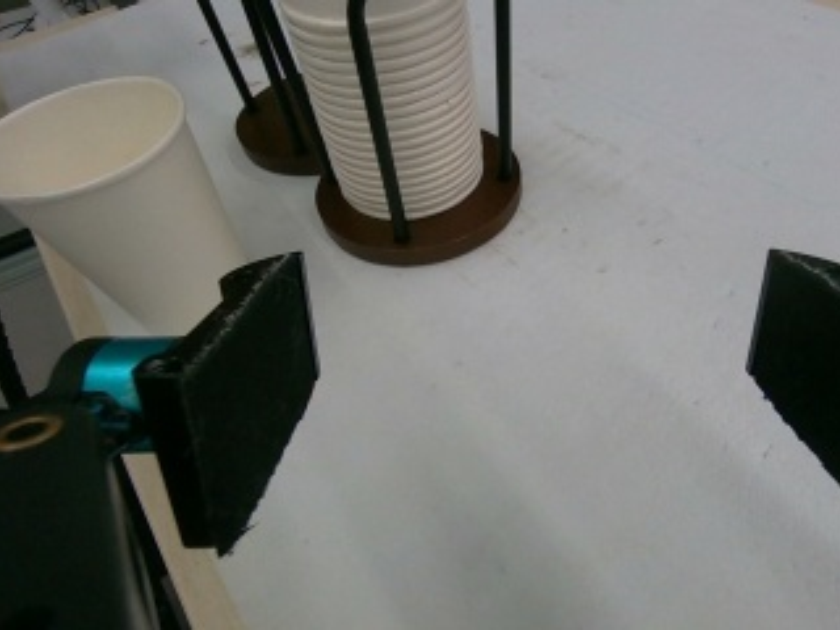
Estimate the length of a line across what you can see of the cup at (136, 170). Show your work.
Actual span ≈ 6.9 cm
Opposite edges: (66, 258), (185, 111)
Apparent span = √((185 - 66)² + (258 - 111)²) = 189 px
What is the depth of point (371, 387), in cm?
22.9
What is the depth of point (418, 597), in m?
0.18
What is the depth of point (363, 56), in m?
0.20
